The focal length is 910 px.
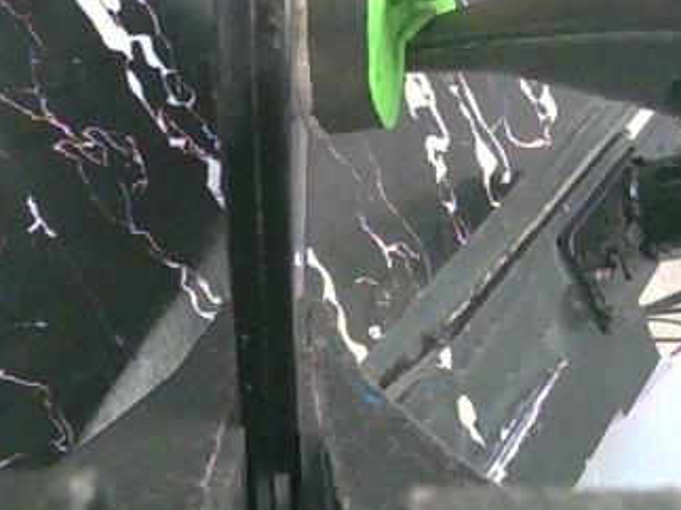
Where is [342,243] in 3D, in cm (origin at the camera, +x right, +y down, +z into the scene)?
(0.0, -0.6, 41.4)

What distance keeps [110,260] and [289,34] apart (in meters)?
0.271

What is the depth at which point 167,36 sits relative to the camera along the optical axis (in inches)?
14.16

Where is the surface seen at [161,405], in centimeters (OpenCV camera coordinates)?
(-1.9, 1.6, 9.7)

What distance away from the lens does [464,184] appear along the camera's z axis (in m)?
0.487

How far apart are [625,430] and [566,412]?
0.064 meters

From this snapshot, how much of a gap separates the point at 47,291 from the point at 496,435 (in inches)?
10.19

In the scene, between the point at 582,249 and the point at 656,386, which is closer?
the point at 582,249

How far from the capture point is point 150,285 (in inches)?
13.34

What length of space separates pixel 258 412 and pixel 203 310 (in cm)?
26.9

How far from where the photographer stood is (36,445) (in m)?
0.299

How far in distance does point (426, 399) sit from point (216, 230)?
5.75 inches

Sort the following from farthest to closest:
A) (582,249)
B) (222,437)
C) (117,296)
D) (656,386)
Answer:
1. (656,386)
2. (582,249)
3. (117,296)
4. (222,437)

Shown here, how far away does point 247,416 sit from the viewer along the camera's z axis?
0.091 meters

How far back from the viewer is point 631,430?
56.8 cm

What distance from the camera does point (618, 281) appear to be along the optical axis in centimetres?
57.5

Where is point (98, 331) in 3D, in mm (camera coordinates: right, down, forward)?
(-86, 27, 320)

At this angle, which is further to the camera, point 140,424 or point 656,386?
point 656,386

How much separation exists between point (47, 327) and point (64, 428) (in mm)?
35

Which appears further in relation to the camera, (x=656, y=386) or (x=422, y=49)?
(x=656, y=386)

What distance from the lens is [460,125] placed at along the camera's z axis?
492mm

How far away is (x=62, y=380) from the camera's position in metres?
0.308

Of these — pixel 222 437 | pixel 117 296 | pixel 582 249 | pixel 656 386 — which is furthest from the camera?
pixel 656 386
